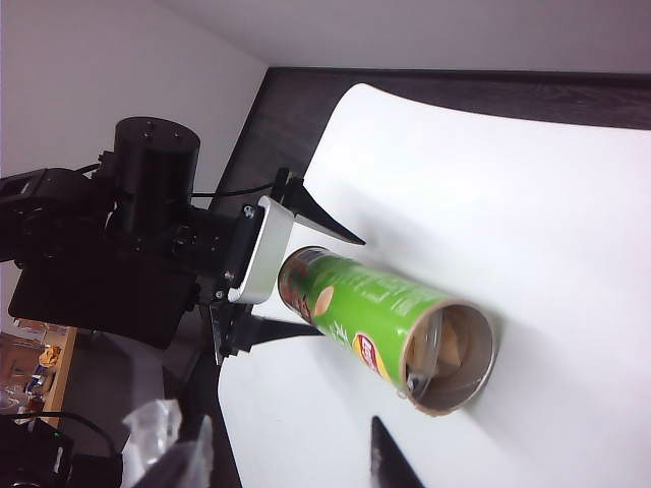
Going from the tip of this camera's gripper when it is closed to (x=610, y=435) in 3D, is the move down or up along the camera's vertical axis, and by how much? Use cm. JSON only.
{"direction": "down", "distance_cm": 5.8}

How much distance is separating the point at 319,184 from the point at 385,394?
308 mm

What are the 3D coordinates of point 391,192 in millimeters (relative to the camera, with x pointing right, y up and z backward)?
(59, 49, -458)

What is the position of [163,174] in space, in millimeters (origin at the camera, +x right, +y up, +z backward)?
(-115, 47, -318)

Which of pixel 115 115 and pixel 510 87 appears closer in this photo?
pixel 510 87

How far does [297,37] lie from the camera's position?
2165 mm

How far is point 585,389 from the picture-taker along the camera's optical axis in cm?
24.4

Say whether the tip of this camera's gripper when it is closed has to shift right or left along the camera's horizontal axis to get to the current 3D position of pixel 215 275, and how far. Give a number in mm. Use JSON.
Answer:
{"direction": "left", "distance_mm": 79}

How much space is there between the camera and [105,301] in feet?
5.654

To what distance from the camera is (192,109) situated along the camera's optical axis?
3202mm

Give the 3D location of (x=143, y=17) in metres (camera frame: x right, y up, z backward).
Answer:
(-1.156, 1.388, -2.868)

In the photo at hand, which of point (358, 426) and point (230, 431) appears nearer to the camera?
point (358, 426)

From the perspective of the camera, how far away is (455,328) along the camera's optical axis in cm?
30.5

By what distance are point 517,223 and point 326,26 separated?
5.521ft

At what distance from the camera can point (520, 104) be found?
132.0 cm

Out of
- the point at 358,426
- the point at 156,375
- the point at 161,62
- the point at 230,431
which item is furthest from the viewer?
the point at 161,62

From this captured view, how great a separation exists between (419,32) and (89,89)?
2.295m

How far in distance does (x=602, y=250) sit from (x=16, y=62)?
3.200 meters

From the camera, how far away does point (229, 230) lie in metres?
0.356

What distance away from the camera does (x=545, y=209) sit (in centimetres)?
30.1

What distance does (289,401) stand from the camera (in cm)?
48.3

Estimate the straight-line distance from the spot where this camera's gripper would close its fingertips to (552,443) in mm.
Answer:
212

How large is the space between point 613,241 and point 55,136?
3.221 metres

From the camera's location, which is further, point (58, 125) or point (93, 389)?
point (58, 125)

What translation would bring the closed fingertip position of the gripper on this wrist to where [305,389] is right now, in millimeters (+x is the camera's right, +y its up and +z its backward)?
(-17, -111, -369)

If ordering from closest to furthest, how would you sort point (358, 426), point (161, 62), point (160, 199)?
1. point (160, 199)
2. point (358, 426)
3. point (161, 62)

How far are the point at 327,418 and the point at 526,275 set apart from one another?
225 millimetres
